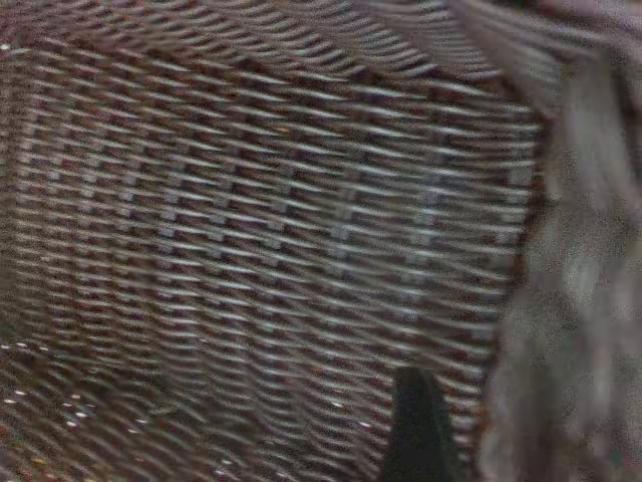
Query: How far does the camera sit from pixel 457,346? Answer in mm. Digits only.
Result: 253
Query: How far is pixel 542,250 from me, looking through this camera? Answer in mm. Digits only.
Result: 234
Query: Okay, pixel 470,420 versus pixel 597,143: which one's closer to the camera?
Result: pixel 597,143
Query: Does pixel 586,82 fall at a range of less than 300 mm from the camera? Answer yes or no.
Result: yes
Query: Tell me the distance between the camera and pixel 594,100. Answer in mm. Digits only.
Result: 221
Query: Give me the range from the camera to pixel 608,141. Answer in mm. Digits only.
Result: 218
Query: How far is it from pixel 608,141 over to pixel 594,100? Answer in mm. Digits only.
Result: 16
